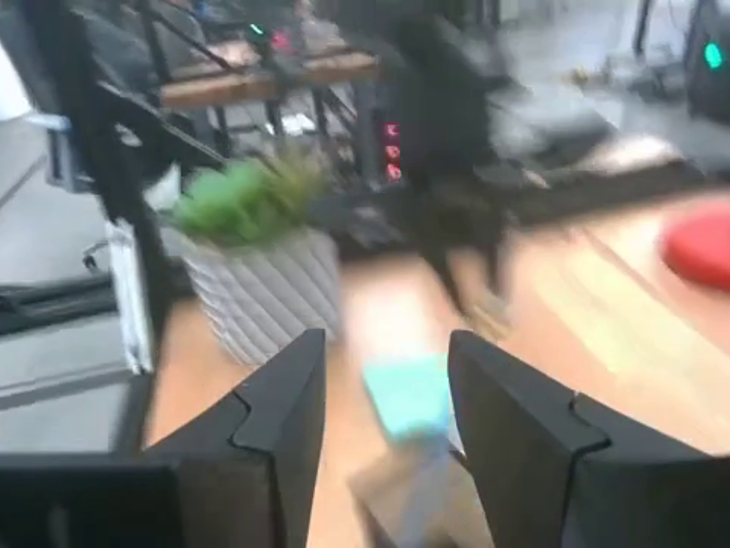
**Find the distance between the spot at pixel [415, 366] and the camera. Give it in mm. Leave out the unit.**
431

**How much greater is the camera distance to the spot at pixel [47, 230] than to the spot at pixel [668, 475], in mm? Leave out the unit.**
2725

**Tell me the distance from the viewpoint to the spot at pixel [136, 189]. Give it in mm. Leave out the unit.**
490

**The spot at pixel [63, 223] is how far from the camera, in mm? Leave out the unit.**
2838

